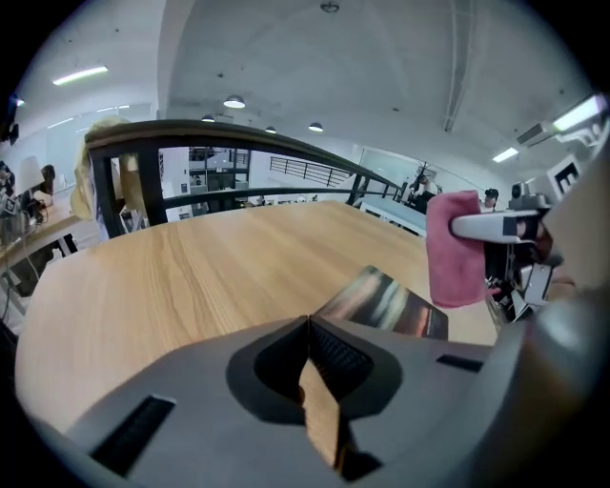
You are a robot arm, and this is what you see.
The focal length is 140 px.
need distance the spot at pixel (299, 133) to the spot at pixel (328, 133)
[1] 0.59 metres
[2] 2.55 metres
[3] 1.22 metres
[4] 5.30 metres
3
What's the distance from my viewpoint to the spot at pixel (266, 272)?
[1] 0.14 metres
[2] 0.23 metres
2
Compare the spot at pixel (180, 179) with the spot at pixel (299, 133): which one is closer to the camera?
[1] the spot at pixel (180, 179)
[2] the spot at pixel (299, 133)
1
